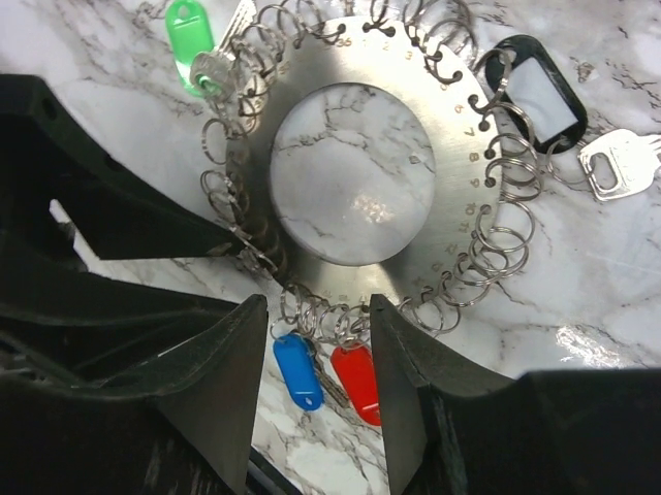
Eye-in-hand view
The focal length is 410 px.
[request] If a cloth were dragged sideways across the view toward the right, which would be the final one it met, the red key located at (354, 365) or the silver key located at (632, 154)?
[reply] The silver key
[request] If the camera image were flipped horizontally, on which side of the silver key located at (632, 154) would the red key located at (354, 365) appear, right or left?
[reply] Right
